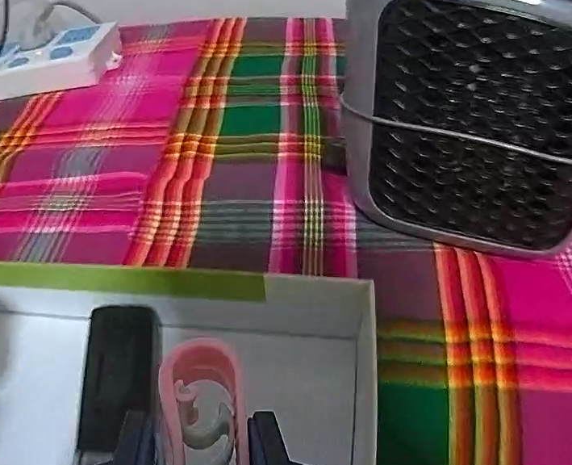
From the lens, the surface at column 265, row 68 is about 13.9 inches away.
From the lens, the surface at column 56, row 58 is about 13.3 inches away.
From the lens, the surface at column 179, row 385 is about 4.6 inches away.
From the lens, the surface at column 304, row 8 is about 18.5 inches away.
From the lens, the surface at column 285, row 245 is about 8.9 inches away.
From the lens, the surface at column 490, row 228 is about 7.9 inches away.
